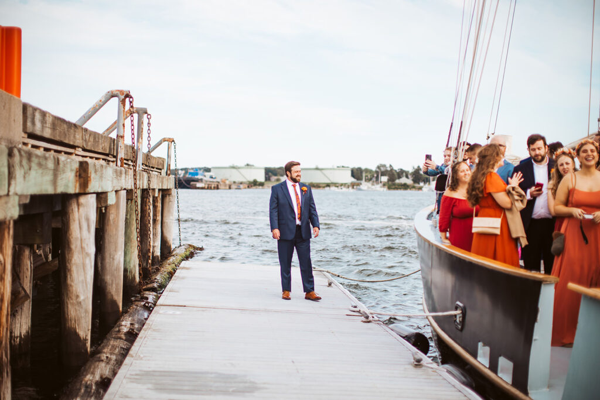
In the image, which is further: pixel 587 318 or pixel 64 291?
pixel 64 291

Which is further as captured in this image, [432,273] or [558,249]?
[432,273]

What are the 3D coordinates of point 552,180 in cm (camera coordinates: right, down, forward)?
(257, -20, 511)

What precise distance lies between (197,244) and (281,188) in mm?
14684

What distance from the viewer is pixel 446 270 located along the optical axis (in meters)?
5.54

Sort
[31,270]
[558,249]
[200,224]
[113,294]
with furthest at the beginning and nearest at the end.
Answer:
[200,224]
[113,294]
[31,270]
[558,249]

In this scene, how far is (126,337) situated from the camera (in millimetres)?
5691

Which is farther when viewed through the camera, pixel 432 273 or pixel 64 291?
pixel 432 273

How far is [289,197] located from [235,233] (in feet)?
65.4

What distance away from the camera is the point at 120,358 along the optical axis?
200 inches

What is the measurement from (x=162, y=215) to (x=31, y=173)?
10.7 m

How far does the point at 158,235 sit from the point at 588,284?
1018 cm

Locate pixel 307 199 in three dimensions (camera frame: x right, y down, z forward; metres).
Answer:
(0.10, -0.01, 6.57)

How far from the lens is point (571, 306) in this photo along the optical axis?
4.59 m

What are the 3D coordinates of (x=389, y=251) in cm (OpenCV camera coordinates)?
(360, 208, 2023)

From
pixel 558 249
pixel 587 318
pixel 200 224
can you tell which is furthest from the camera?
pixel 200 224

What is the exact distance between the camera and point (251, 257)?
17438 millimetres

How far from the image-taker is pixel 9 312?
3.50m

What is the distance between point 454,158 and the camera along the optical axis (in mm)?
7223

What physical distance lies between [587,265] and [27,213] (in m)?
5.22

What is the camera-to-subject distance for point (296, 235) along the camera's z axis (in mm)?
6664

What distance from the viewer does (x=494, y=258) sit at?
16.3 feet

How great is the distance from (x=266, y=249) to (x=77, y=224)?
15.0 m
